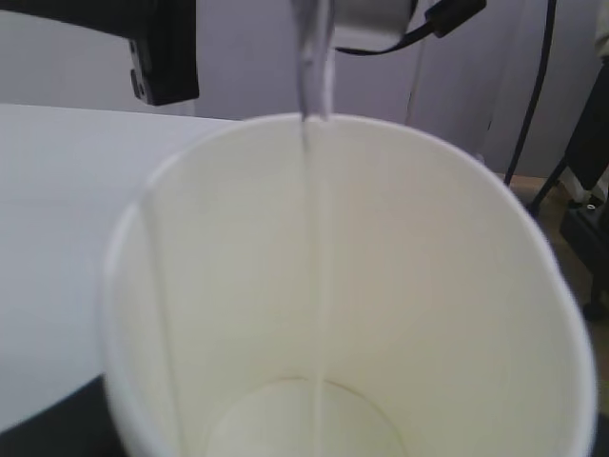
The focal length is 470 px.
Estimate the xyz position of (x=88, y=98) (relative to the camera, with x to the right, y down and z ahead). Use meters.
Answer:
(-0.415, -0.220, 0.908)

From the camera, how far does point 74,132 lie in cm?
54.4

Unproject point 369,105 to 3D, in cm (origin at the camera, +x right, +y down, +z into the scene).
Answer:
(23.3, -38.5, 167.3)

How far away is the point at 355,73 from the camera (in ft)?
5.25

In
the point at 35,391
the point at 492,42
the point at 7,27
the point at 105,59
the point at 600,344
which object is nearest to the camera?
the point at 35,391

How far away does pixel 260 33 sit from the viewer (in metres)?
1.48

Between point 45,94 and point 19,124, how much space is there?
282mm

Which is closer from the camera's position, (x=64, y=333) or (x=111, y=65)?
(x=64, y=333)

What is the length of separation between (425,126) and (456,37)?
0.32 meters

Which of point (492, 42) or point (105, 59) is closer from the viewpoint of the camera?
point (105, 59)

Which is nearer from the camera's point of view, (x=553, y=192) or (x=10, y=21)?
(x=10, y=21)

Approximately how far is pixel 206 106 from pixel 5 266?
1306 mm

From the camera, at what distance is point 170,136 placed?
0.55 meters

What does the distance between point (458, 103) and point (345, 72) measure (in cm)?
45.7

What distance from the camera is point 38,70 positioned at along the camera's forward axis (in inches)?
30.42

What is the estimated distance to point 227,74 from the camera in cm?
153.4

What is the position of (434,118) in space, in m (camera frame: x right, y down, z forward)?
(0.487, -0.354, 1.761)

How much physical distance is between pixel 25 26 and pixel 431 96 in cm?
133.1

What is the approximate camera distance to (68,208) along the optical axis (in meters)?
0.41

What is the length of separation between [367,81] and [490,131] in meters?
0.57

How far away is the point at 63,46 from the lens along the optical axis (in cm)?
81.3

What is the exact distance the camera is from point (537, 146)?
191.5 centimetres

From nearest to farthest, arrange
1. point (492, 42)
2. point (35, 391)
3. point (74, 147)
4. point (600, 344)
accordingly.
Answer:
point (35, 391) < point (74, 147) < point (600, 344) < point (492, 42)
